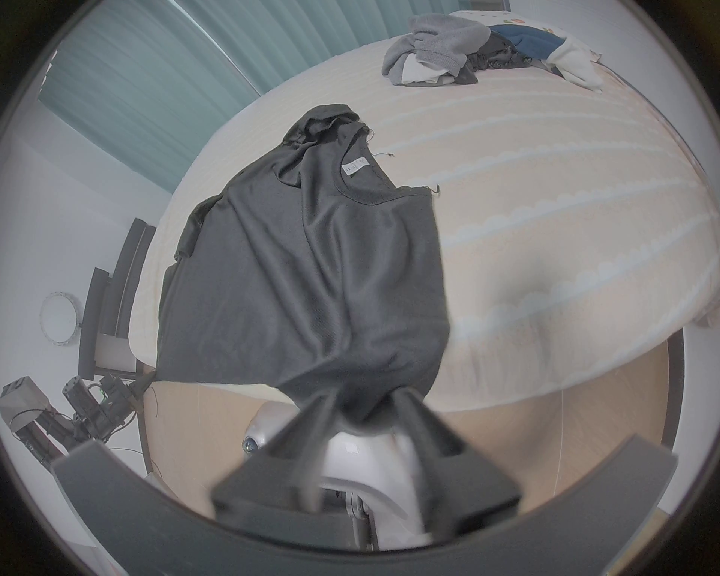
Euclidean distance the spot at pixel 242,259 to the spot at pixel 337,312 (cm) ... 17.9
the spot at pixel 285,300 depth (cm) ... 19.0
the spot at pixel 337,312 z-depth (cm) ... 16.9
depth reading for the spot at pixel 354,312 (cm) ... 15.5
